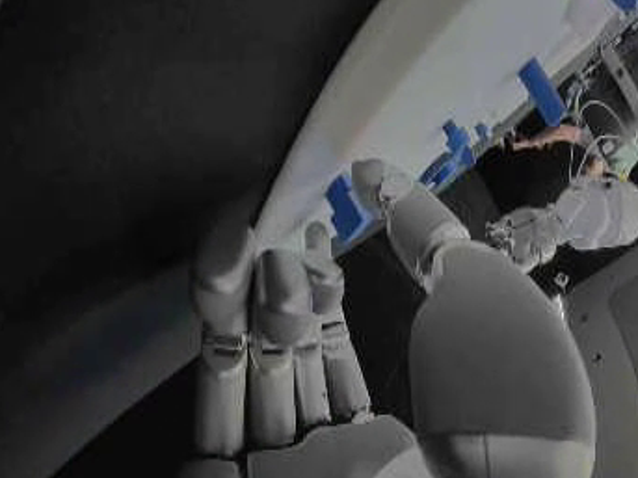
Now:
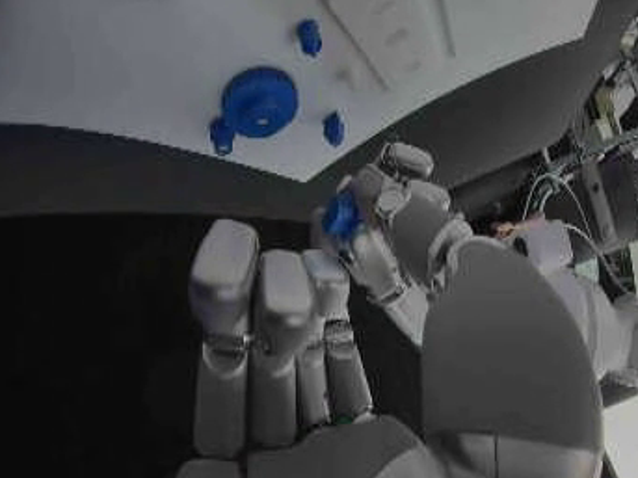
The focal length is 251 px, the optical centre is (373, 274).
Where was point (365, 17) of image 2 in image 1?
[506, 107]
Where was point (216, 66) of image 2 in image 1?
[430, 161]
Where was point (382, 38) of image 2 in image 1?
[508, 108]
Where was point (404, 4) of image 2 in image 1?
[523, 92]
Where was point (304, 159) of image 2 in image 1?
hidden
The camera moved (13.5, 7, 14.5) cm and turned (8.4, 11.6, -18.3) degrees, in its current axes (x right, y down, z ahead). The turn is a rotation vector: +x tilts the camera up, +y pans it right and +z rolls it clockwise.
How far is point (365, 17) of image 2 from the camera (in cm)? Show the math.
Same point in image 1: (506, 107)
Lens distortion: too large to triangulate
Estimated depth: about 13.2 cm
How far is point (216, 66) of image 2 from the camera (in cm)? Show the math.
Same point in image 1: (430, 161)
Lens distortion: too large to triangulate
Estimated depth: about 12.7 cm
